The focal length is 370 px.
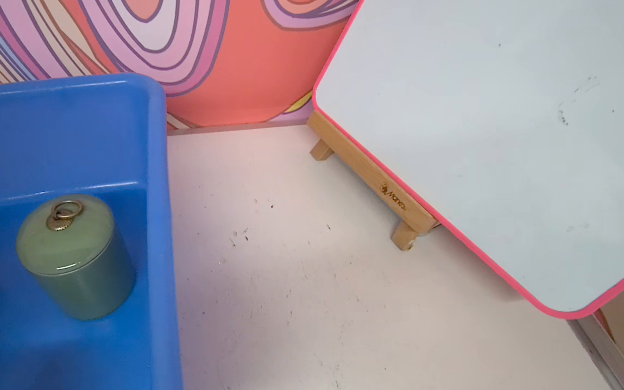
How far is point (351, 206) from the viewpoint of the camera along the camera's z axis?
46.3 centimetres

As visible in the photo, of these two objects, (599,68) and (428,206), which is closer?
(599,68)

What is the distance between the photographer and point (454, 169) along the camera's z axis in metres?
0.391

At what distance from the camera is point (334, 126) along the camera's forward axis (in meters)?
0.466

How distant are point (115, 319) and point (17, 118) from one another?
0.225 metres

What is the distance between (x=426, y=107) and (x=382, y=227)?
0.130 m

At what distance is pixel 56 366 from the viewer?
284mm

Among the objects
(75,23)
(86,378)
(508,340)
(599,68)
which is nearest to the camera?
(86,378)

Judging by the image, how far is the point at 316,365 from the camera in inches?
12.79

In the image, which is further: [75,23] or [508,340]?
[75,23]

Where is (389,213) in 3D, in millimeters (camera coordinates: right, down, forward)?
(89, 24, 465)

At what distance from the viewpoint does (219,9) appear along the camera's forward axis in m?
0.468

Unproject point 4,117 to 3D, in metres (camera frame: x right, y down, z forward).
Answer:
(-0.322, -0.076, 0.343)

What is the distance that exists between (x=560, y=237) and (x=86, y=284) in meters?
0.403

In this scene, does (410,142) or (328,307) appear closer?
(328,307)

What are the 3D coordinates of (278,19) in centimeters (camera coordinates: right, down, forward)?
(-4.9, -21.1, 49.6)

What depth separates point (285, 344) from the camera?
0.333 m

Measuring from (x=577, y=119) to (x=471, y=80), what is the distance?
91 millimetres

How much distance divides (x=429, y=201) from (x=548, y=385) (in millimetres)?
185

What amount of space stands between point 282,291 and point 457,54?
277 millimetres

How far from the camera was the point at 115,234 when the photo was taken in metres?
0.296

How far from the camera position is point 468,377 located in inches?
13.54

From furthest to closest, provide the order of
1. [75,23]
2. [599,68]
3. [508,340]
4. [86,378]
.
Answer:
[75,23] > [508,340] > [599,68] > [86,378]
